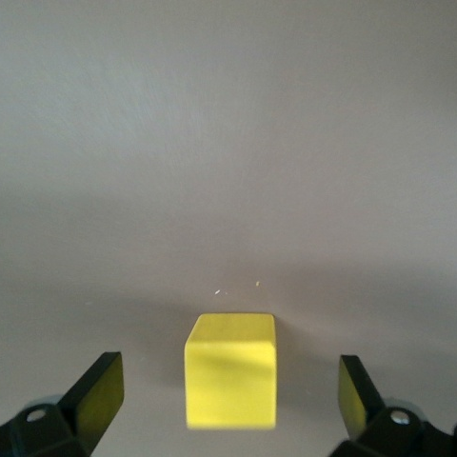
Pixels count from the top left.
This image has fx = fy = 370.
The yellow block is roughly 0.051 metres across.
